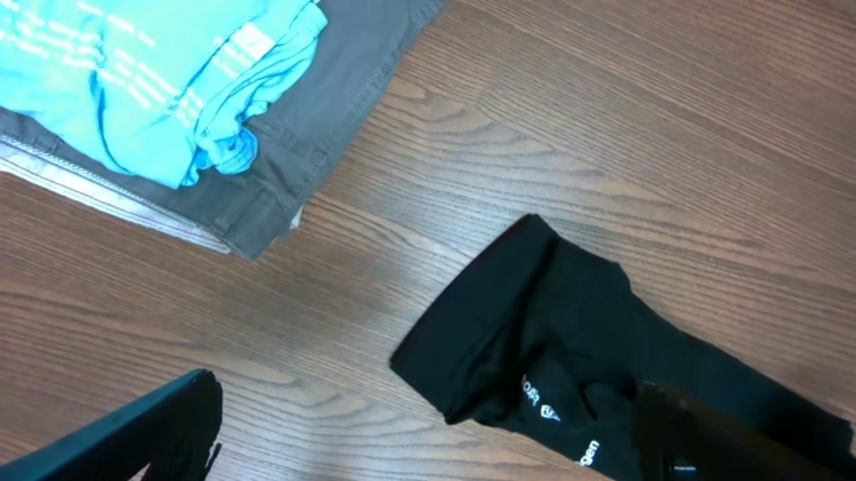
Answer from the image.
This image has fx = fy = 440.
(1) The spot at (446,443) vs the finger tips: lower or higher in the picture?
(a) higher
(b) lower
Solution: (b) lower
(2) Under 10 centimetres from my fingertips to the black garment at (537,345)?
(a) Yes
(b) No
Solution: (b) No
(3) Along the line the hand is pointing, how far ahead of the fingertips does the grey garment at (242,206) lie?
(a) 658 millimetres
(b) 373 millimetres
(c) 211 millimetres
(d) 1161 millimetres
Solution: (c) 211 millimetres
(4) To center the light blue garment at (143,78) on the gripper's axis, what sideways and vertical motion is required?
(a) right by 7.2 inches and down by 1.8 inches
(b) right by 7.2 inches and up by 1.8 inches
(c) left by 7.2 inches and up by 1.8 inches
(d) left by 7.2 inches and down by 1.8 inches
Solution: (c) left by 7.2 inches and up by 1.8 inches
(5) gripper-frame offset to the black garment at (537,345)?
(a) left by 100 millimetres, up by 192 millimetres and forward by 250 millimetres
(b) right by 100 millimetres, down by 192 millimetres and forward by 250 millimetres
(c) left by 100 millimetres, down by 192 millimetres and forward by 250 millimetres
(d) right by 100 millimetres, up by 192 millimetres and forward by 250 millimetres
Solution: (b) right by 100 millimetres, down by 192 millimetres and forward by 250 millimetres
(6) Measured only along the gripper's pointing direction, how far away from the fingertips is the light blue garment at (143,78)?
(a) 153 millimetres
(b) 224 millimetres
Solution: (b) 224 millimetres
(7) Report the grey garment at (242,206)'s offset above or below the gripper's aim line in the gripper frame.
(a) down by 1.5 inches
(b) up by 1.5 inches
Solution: (a) down by 1.5 inches
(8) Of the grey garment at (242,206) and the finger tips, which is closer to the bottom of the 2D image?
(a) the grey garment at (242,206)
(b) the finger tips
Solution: (b) the finger tips
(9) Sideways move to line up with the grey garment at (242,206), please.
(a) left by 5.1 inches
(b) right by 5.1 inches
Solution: (a) left by 5.1 inches
